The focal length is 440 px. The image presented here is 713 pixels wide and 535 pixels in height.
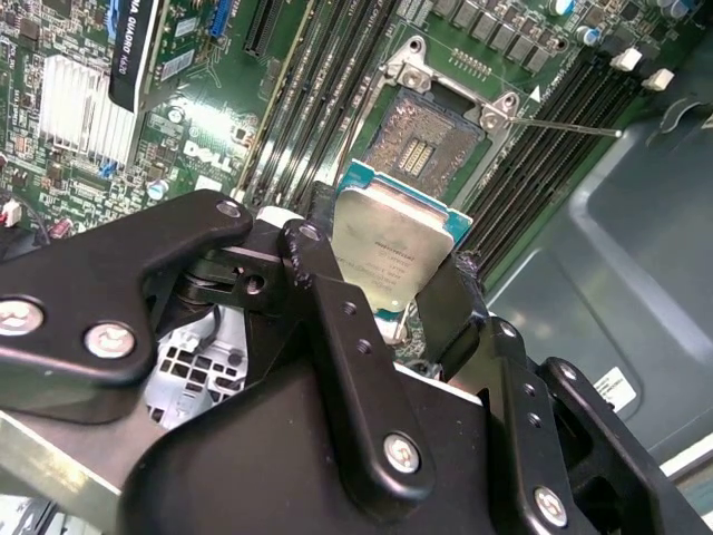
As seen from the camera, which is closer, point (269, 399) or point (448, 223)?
point (269, 399)

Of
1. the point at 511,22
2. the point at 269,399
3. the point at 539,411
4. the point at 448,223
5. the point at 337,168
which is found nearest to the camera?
the point at 269,399

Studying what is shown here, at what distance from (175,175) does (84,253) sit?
186 millimetres

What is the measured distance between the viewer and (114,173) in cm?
24.3

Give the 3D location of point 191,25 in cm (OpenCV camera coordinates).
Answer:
(-6.2, -9.0, 16.5)

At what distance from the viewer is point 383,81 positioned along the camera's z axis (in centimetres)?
21.5

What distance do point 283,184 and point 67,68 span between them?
114mm

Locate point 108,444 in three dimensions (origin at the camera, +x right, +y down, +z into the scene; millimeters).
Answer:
(-33, 24, 59)

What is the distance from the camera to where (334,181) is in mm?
238

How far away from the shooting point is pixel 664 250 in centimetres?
18.8

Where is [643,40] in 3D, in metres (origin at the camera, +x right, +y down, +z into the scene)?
(0.136, -0.106, 0.206)

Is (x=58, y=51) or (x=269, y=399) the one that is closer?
(x=269, y=399)

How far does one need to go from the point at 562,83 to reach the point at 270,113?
14.7 centimetres

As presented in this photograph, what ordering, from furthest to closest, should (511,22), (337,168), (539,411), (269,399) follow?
(337,168)
(511,22)
(539,411)
(269,399)

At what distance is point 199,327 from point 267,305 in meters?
0.232

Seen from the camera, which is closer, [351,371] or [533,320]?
[351,371]

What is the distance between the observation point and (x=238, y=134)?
0.759ft

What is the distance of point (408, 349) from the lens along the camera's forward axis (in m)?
0.319

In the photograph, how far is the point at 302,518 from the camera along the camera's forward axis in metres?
0.056

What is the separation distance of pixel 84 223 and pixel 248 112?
0.125 metres

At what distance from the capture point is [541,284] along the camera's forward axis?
0.248m

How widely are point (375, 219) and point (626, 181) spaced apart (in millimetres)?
155

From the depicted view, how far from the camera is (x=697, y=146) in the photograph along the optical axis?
0.193m
